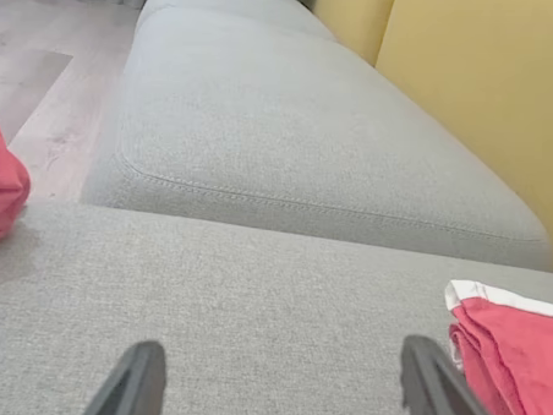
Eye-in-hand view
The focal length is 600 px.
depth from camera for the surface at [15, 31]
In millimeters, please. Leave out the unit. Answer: 2506
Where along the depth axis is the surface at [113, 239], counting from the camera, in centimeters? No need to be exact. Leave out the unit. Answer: 40
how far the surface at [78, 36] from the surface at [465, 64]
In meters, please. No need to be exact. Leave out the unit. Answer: 2.01
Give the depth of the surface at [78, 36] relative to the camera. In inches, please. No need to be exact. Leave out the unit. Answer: 107
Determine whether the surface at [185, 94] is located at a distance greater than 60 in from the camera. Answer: No.
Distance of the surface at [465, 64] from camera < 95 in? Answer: Yes.
